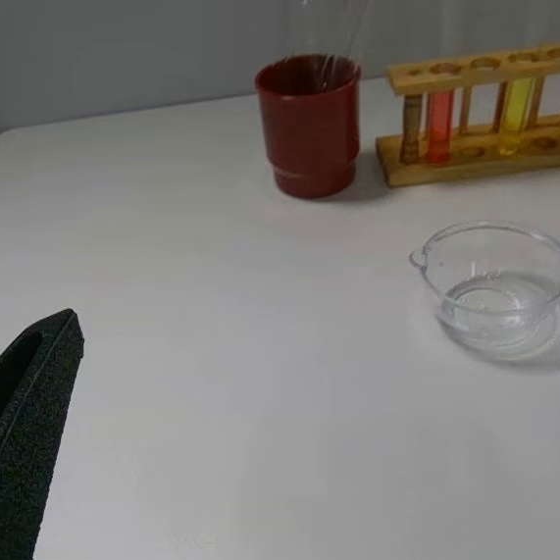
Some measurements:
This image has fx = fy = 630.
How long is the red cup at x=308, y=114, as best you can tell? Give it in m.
0.115 m
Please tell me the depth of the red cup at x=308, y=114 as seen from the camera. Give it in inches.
18.4 in
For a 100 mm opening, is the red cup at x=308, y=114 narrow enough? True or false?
True
